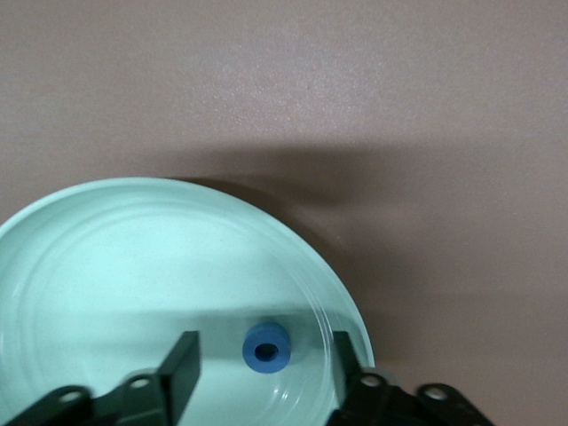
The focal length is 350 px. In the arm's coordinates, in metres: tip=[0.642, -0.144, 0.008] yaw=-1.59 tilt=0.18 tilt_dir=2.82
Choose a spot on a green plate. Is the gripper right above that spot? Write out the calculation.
Green plate: pixel (132, 265)
Where the gripper would land: (266, 341)
Gap right in the image: about -0.065 m
Gap up in the image: about 0.038 m
Image right, in the arm's axes = (cos(yaw), sin(yaw)) = (cos(-1.59), sin(-1.59)) = (-0.019, -1.000)
Image up, in the arm's axes = (-sin(yaw), cos(yaw)) = (1.000, -0.019)
Move = gap right * image right + gap up * image up = -0.065 * (-0.019, -1.000) + 0.038 * (1.000, -0.019) = (0.039, 0.064) m
Goal = tip + move = (0.642, -0.144) + (0.039, 0.064) = (0.681, -0.080) m
Distance to move = sqrt(0.039^2 + 0.064^2) = 0.075 m
Lined up (within 0.02 m)? 0.075 >= 0.02, so no
